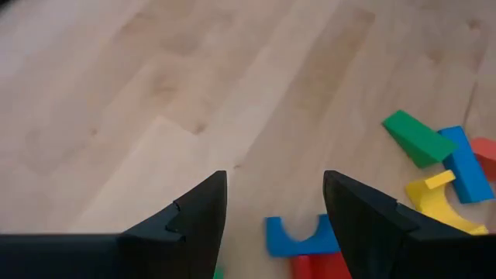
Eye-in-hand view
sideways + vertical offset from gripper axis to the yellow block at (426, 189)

Right by 147 mm, down by 60 mm

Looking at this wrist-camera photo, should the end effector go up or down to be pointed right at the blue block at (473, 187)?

Down

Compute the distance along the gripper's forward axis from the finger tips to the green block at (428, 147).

129 mm

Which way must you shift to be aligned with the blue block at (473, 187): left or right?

Right

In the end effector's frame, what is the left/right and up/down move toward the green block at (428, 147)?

Right by 162 mm, down by 32 mm

